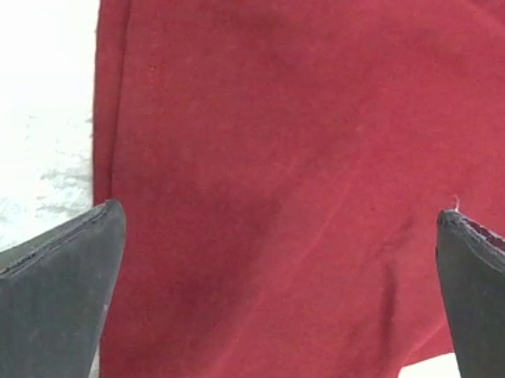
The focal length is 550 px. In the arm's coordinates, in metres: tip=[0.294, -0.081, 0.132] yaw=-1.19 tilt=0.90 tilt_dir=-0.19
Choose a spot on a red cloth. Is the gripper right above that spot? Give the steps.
Red cloth: pixel (349, 6)
Going straight down, the gripper lands at: (141, 158)
Gap right in the picture ~ 0.113 m
Gap up in the picture ~ 0.073 m
Picture right, in the arm's axes = (cos(yaw), sin(yaw)) = (cos(-1.19), sin(-1.19)) = (0.372, -0.928)
Picture up, in the arm's axes = (-sin(yaw), cos(yaw)) = (0.928, 0.372)
Move = gap right * picture right + gap up * picture up = 0.113 * (0.372, -0.928) + 0.073 * (0.928, 0.372) = (0.110, -0.078) m
New position = tip + move = (0.294, -0.081) + (0.110, -0.078) = (0.404, -0.159) m
Length of the move = sqrt(0.110**2 + (-0.078)**2) = 0.135 m
Lined up (within 0.02 m)? 0.135 >= 0.02, so no
